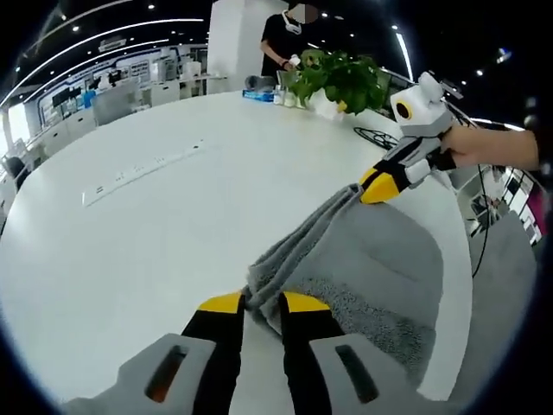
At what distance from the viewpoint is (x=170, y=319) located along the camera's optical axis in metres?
0.116

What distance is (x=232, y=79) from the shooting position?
2.401 m

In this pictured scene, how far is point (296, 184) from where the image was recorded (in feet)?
0.881

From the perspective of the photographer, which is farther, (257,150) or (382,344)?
(257,150)

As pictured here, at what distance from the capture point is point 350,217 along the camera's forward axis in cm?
18.4

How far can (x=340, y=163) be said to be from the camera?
34.3 cm

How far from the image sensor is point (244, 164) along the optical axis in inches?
11.44

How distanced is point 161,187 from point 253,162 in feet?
0.501

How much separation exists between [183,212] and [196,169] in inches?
3.66

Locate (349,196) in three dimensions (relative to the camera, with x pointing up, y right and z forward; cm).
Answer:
(1.8, 9.7, 21.0)

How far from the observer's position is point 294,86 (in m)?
0.554

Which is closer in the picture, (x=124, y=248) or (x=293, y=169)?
(x=124, y=248)

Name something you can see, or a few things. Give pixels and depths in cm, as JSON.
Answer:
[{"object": "white table", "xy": [130, 241], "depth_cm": 16.0}, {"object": "grey towel", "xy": [363, 268], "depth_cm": 13.8}]

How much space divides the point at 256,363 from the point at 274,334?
0.029 metres

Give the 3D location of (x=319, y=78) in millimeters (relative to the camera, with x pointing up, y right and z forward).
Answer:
(434, 161, 470)

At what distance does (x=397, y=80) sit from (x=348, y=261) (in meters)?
6.369

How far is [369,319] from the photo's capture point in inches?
4.11

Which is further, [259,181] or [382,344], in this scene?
[259,181]
